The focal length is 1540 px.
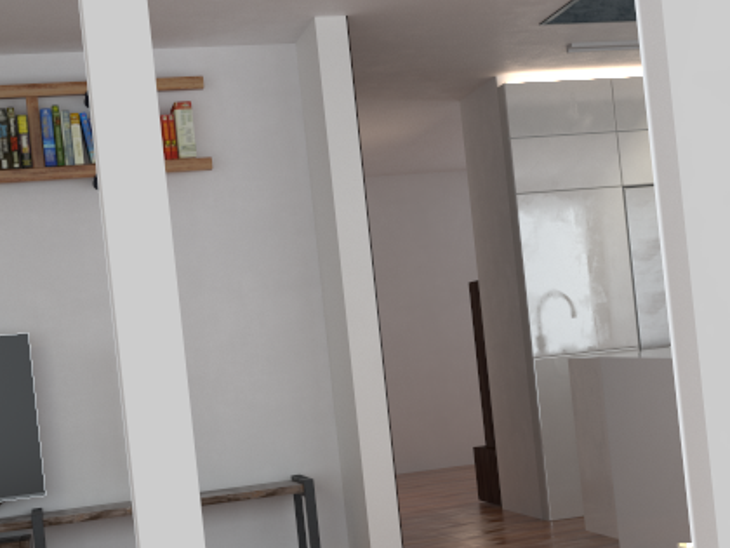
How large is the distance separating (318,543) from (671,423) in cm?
164

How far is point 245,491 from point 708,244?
4.71 metres

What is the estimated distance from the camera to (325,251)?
7.09m

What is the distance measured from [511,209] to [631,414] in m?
2.04

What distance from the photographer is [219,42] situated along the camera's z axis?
720 centimetres

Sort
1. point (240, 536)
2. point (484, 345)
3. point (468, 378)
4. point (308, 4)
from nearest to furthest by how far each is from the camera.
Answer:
point (308, 4) < point (240, 536) < point (484, 345) < point (468, 378)

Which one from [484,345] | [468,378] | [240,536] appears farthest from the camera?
[468,378]

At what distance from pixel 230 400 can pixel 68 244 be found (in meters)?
1.00

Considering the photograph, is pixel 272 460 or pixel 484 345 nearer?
pixel 272 460

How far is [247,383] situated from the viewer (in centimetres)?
720

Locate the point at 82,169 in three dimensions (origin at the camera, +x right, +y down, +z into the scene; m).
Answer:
(-1.22, -0.45, 6.97)

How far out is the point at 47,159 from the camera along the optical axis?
22.6 feet

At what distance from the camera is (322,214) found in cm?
709

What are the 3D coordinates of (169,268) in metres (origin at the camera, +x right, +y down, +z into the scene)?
(-0.27, -0.01, 2.19)

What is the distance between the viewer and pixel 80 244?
710cm

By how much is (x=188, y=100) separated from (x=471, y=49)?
1.52 m

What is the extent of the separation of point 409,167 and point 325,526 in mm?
5881

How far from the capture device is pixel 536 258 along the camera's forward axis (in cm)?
852

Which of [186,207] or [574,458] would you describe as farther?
[574,458]

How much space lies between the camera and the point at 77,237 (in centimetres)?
710

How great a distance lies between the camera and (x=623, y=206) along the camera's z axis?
8650 millimetres

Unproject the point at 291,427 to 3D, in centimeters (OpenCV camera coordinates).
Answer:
(-34, 71, 722)

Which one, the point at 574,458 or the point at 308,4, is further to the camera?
the point at 574,458
